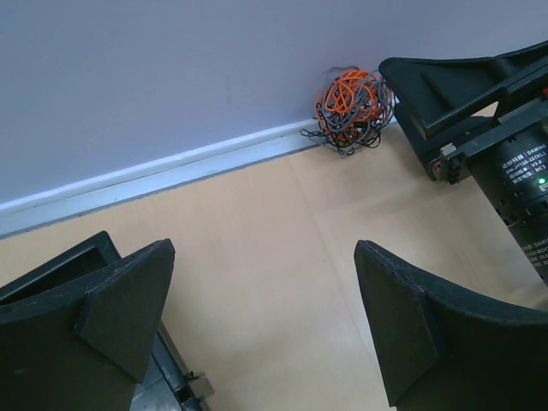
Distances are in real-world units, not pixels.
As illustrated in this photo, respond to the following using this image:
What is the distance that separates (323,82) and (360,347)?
248 mm

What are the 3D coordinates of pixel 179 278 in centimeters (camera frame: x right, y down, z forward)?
(-8.7, 6.1, 29.8)

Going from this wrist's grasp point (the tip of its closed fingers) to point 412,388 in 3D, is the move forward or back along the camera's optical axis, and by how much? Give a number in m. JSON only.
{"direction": "back", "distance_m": 0.058}

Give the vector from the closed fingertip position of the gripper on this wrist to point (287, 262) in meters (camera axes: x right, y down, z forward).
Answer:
(0.016, 0.031, 0.156)

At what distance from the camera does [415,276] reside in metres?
0.099

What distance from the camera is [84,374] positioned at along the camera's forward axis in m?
0.083

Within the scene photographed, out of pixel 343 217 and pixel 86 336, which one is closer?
pixel 86 336

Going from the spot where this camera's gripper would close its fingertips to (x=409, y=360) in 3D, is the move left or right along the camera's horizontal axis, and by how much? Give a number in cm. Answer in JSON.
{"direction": "right", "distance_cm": 4.3}

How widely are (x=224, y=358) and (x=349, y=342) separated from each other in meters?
0.104

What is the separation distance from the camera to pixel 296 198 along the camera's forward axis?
332 millimetres

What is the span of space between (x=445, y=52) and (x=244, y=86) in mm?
223

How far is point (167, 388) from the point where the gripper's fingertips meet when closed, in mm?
115

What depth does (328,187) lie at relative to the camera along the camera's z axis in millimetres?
337

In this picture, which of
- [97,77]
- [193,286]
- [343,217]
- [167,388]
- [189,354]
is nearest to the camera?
[167,388]

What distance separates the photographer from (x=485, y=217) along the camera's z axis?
326mm

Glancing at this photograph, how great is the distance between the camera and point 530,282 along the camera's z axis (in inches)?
11.80

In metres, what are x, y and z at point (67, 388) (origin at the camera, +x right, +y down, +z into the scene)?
(-0.048, 0.041, 0.077)

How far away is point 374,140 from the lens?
0.357m

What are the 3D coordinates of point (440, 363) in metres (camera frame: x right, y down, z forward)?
(0.037, 0.035, 0.076)

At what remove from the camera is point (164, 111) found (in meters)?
0.296

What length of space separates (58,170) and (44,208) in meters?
0.047

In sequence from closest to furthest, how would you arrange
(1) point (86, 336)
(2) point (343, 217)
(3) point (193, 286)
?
(1) point (86, 336) → (3) point (193, 286) → (2) point (343, 217)

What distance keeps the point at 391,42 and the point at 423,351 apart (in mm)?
310

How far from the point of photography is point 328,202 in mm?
330

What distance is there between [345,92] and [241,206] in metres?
0.148

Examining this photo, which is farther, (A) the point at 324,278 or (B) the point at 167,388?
(A) the point at 324,278

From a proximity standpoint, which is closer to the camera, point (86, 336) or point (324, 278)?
point (86, 336)
